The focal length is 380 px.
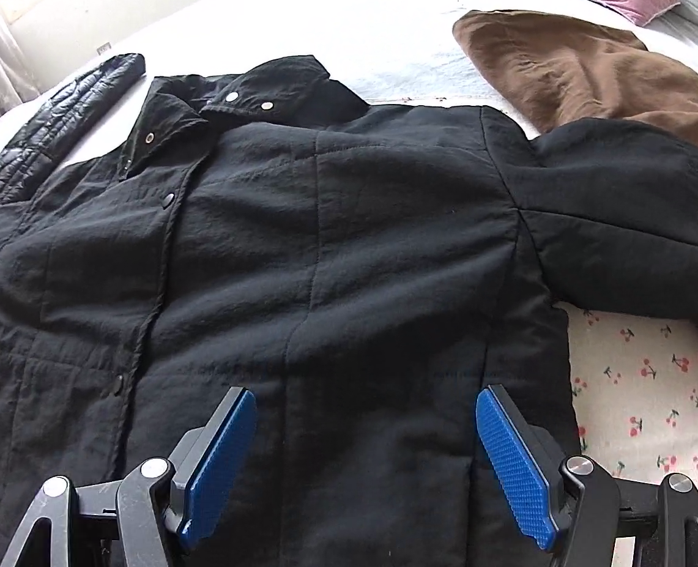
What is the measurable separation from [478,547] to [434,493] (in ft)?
0.129

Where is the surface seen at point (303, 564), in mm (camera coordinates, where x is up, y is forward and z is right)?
(-150, 159, -27)

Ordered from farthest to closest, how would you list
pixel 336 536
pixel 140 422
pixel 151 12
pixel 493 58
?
1. pixel 151 12
2. pixel 493 58
3. pixel 140 422
4. pixel 336 536

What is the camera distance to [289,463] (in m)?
0.189

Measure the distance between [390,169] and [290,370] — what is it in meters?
0.150

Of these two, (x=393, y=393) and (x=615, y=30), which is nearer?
(x=393, y=393)

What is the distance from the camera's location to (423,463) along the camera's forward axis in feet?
0.584

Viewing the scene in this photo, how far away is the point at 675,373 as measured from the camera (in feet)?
0.622

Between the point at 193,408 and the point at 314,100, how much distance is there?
0.911 ft

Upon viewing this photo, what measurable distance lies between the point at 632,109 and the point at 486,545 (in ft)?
1.309

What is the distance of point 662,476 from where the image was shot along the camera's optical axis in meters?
0.156

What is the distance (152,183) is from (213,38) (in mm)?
560

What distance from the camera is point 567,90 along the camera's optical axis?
0.315m

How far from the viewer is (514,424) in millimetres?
89

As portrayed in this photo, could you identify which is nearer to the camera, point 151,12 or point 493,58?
point 493,58

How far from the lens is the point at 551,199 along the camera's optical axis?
0.214 m

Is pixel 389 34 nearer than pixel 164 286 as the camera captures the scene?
No

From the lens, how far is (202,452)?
81 millimetres

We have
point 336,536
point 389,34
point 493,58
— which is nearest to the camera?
point 336,536

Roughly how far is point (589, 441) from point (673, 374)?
9.2cm

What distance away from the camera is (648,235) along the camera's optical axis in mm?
181

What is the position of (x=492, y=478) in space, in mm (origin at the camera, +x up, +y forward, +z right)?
(-102, 168, 74)

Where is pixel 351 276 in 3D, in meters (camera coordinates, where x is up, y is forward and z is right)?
(0.004, 0.225, 0.001)
